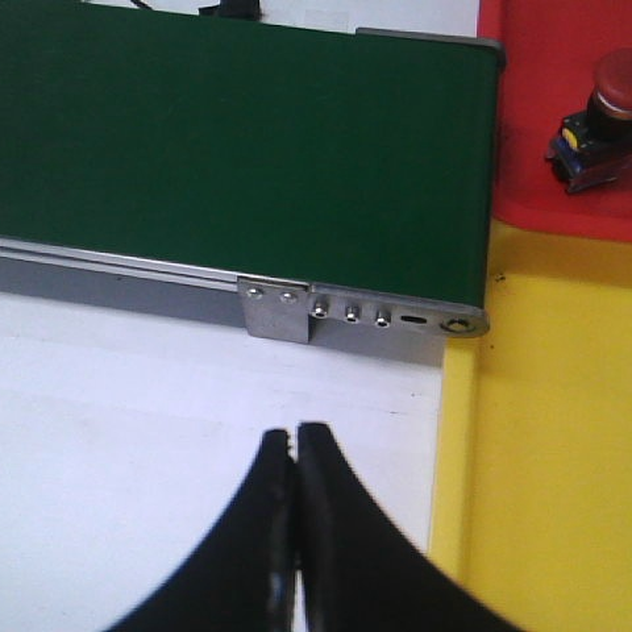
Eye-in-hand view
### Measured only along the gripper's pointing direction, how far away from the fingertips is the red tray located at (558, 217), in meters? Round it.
Around 0.23 meters forward.

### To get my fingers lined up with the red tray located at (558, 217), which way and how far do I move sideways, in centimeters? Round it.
Maybe 13 centimeters to the right.

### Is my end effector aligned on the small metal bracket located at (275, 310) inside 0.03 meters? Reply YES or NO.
NO

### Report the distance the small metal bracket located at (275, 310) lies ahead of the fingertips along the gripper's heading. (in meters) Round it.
Something like 0.19 meters.

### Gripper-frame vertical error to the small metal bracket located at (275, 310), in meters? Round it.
Go 0.04 meters down.

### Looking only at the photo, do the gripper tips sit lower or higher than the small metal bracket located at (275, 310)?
In the photo, the gripper tips appear lower than the small metal bracket located at (275, 310).

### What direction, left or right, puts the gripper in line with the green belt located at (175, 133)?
Left, no doubt.

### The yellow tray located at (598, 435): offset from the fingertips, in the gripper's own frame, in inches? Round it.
Move the gripper 6 inches to the right, 4 inches down and 7 inches forward.

